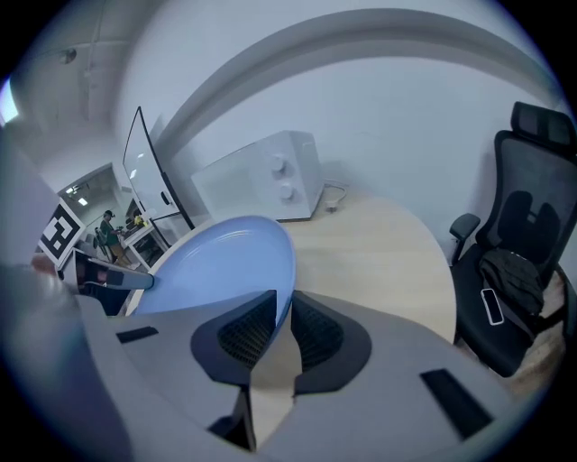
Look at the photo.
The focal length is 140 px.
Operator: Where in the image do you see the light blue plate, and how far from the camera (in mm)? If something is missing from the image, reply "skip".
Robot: (217, 266), 173 millimetres
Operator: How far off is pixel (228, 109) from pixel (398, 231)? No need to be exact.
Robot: around 1010 millimetres
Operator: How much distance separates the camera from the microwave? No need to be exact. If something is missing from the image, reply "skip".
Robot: around 372 millimetres
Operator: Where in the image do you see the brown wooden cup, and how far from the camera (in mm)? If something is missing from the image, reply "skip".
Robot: skip
